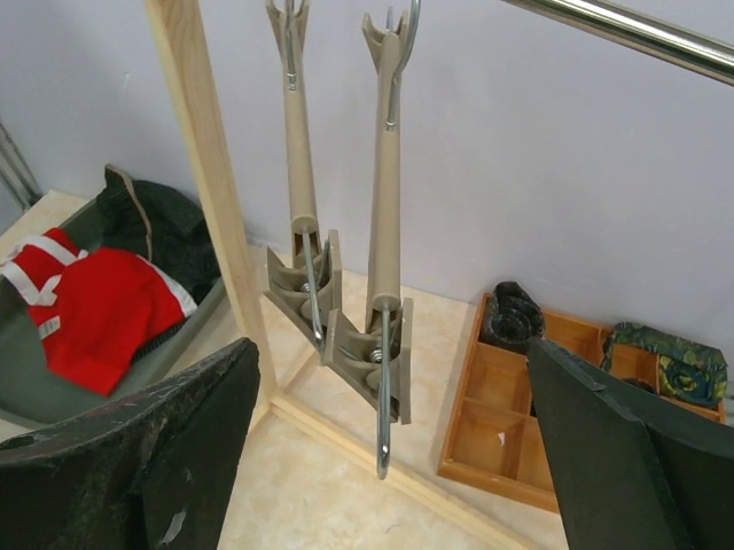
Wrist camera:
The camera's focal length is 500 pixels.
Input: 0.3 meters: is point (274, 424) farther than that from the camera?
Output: Yes
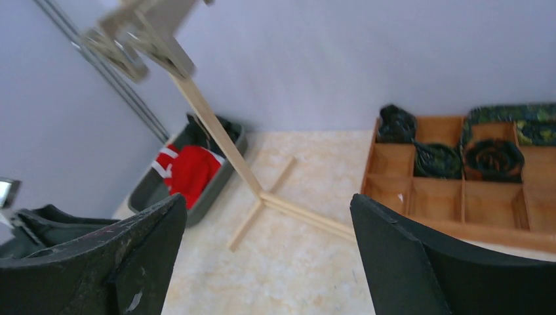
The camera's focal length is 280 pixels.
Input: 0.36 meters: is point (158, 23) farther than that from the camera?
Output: No
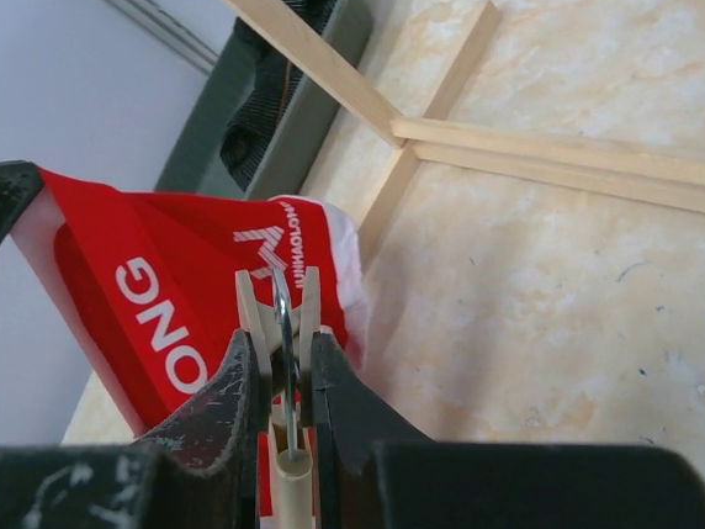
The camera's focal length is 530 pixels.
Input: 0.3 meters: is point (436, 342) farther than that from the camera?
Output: Yes
